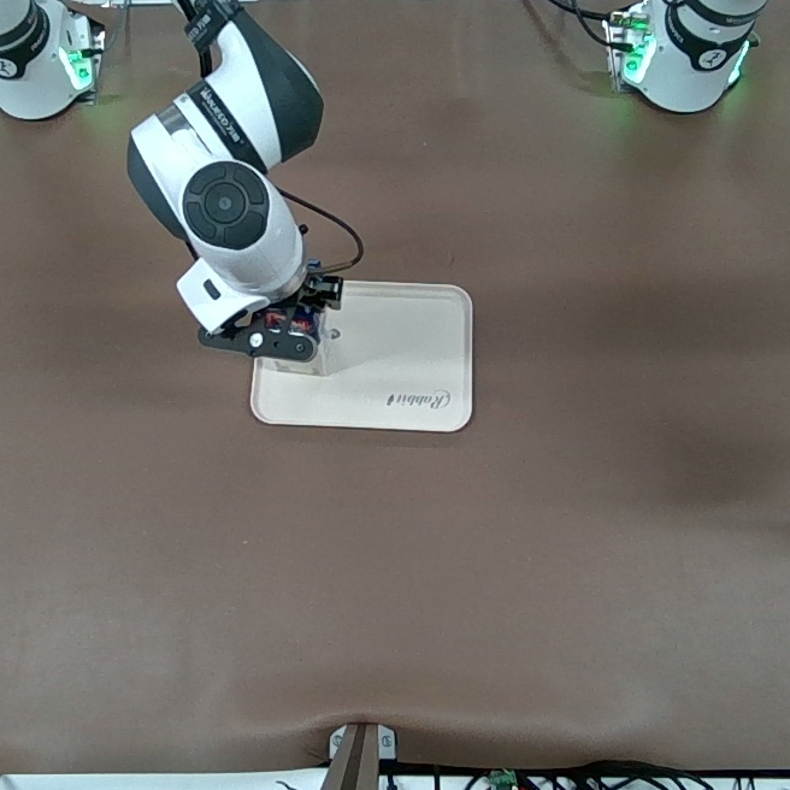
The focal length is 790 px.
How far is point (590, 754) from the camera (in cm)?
94.3
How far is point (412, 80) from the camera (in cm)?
128.4
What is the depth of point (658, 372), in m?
1.115
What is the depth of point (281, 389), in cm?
111.4
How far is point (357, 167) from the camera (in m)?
1.233
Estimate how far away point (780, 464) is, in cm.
106.4
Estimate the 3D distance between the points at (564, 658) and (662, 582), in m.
0.162
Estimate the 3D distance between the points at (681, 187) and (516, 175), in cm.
25.1
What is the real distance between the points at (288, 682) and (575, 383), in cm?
54.8
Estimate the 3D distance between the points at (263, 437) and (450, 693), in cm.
40.5
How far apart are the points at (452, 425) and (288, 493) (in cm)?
24.0
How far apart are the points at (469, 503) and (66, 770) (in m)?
0.589
